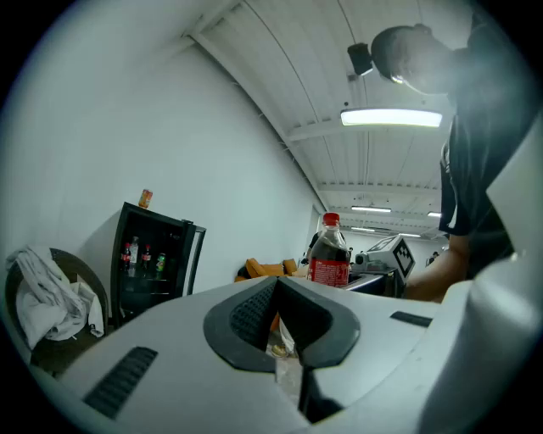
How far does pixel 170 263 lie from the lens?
644 mm

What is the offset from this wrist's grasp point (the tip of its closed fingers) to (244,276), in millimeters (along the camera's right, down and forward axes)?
(-361, 693, 1358)

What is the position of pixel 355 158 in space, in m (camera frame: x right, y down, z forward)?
(1.543, -1.094, 2.043)

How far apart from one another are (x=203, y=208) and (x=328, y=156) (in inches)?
92.59

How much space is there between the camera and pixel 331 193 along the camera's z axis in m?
3.62

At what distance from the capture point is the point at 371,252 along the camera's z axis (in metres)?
0.20

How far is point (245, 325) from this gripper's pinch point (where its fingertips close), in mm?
53

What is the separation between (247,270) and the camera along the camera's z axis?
4.842 ft

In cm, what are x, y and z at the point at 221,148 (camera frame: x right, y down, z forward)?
(-53.4, -69.9, 118.3)

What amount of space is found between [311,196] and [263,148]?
207.7 centimetres

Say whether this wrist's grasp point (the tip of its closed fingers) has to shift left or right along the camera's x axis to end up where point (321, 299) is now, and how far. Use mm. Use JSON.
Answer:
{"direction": "right", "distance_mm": 22}

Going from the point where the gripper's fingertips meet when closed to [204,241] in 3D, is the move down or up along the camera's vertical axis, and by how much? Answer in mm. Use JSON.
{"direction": "down", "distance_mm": 182}

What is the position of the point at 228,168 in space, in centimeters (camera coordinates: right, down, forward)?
(-48.0, -51.5, 128.3)

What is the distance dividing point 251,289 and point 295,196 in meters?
2.59

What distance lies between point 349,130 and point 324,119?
40.0cm

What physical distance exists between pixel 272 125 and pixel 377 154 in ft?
6.11

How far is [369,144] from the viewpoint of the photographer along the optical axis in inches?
64.75

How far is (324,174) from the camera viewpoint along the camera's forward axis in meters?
2.84

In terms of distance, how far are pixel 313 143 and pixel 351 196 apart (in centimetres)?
215.4

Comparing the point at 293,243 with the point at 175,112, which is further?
the point at 293,243

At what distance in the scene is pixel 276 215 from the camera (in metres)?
2.05

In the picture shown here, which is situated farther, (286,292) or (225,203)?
(225,203)

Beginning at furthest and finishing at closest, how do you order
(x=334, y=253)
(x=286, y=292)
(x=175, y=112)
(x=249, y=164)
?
(x=249, y=164), (x=175, y=112), (x=334, y=253), (x=286, y=292)

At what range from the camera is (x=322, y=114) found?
1.47 m

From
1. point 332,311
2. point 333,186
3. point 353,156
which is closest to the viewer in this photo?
point 332,311

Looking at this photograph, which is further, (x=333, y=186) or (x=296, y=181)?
(x=333, y=186)

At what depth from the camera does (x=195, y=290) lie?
1.02 meters
